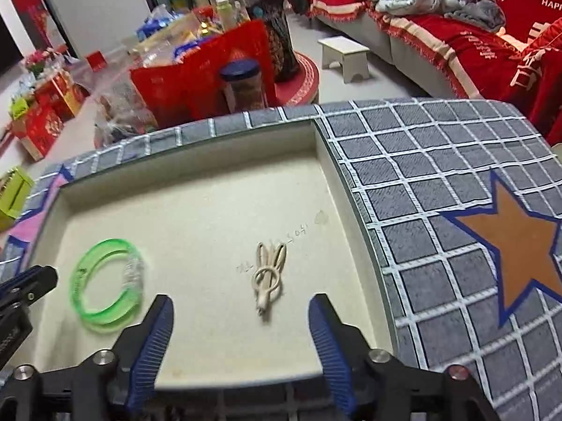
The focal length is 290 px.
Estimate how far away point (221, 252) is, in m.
0.22
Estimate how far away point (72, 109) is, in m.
2.02
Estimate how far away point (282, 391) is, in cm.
15.4
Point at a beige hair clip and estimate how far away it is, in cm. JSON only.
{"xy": [270, 272], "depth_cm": 20.0}
